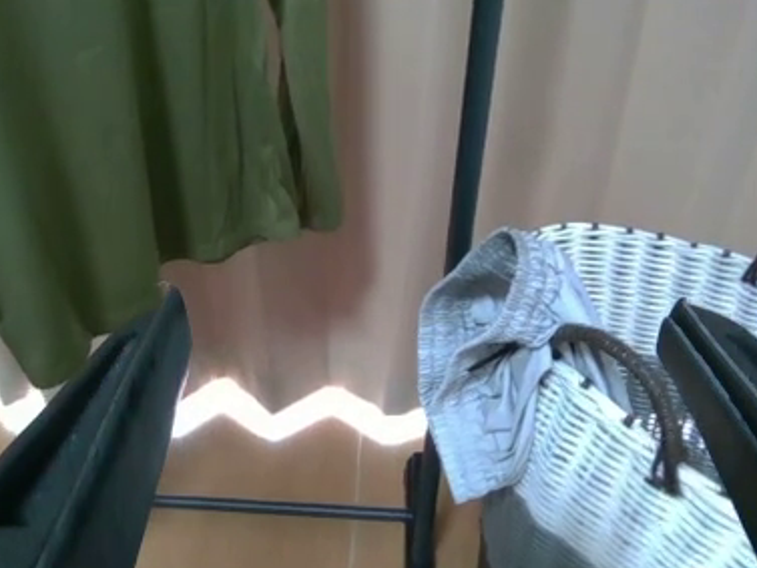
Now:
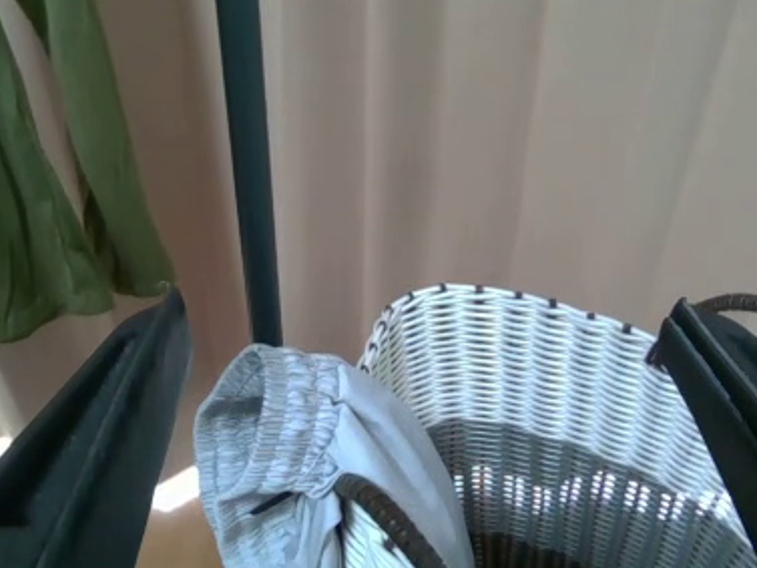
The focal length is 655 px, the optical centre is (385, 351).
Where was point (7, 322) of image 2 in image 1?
[218, 243]
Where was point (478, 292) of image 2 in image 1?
[594, 229]
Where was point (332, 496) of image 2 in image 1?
[547, 347]
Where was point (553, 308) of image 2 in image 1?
[660, 240]
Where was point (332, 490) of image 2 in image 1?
[549, 341]
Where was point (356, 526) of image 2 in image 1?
[553, 378]
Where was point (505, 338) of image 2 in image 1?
[613, 268]
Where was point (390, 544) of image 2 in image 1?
[587, 384]
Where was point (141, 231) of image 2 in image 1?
[324, 173]
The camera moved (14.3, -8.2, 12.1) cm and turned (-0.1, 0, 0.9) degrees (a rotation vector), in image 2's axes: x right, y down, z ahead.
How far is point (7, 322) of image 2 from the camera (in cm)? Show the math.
In image 1: (218, 243)
Lens distortion: small
With the camera's turn undone = (218, 243) rotated by (0.1, 0, -0.9) degrees = (216, 244)
Disparity in x = 216 - 7 = 209 px
Pixels from centre = 216 - 385 = -169 px
Depth = (focal length * move right - pixels from centre * move ahead) / disparity = (655 * 14.3 - (-169) * 12.1) / 209 = (9366.5 - (-2044.9)) / 209 = 11411.4 / 209 = 54.6 cm
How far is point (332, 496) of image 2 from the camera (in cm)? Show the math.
In image 1: (547, 347)
Lens distortion: small
With the camera's turn undone = (547, 347) rotated by (0.1, 0, -0.9) degrees = (547, 343)
Disparity in x = 547 - 332 = 215 px
Pixels from centre = 547 - 385 = 162 px
Depth = (focal length * move right - pixels from centre * move ahead) / disparity = (655 * 14.3 - 162 * 12.1) / 215 = (9366.5 - 1960.2) / 215 = 7406.3 / 215 = 34.4 cm
